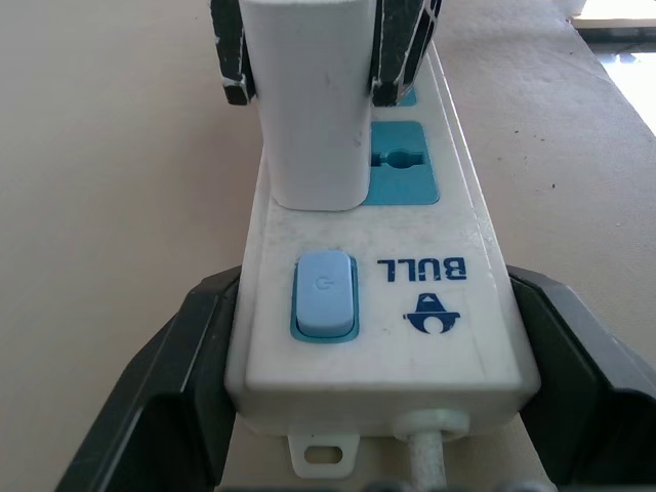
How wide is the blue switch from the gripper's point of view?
roughly 0.012 m
